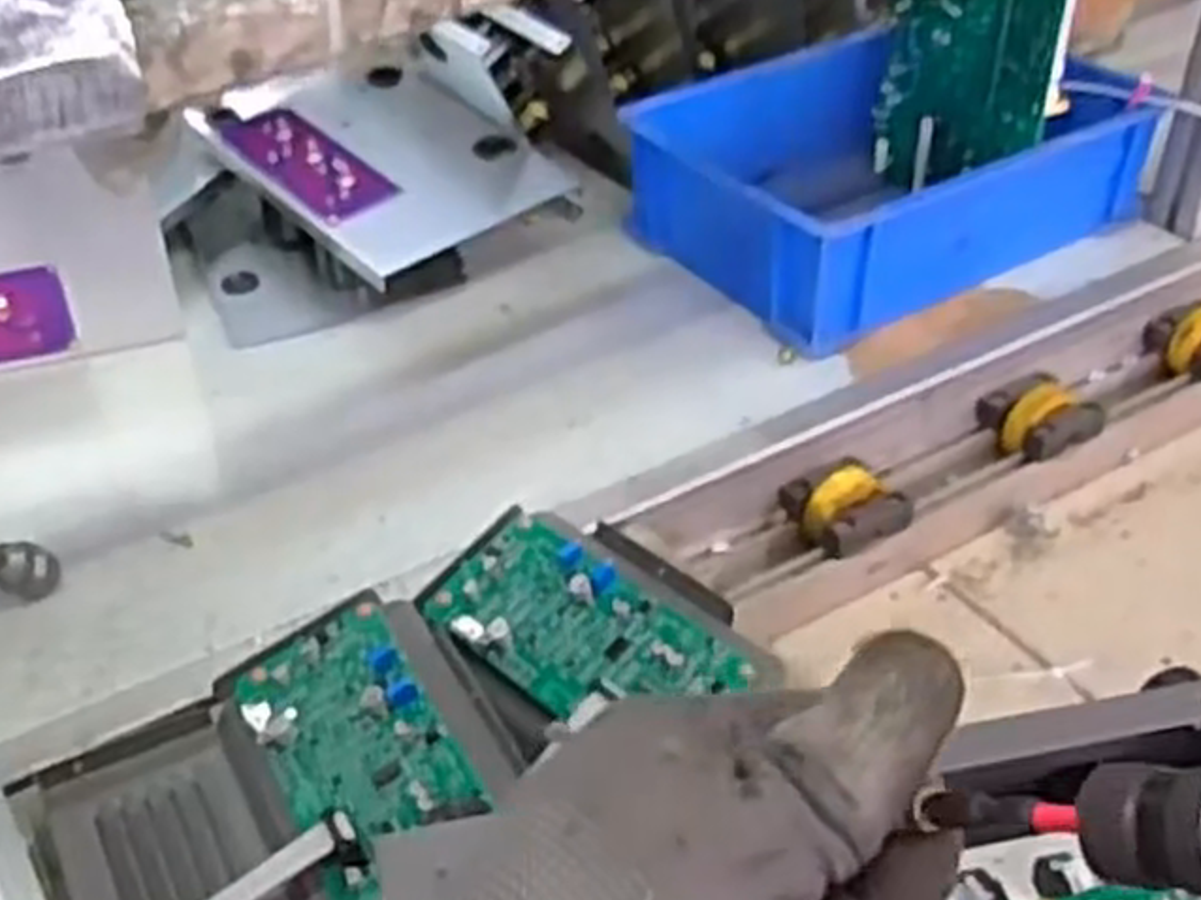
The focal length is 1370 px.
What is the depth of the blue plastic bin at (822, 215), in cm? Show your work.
Edge pixels: (639, 243), (1137, 85)
Actual size ≈ 33.6 cm
Size in pixels = √((1137 - 639)² + (243 - 85)²) = 522 px
Distance from the camera = focal length × actual size / size in pixels = 1370 × 33.6 / 522 = 88.2 cm
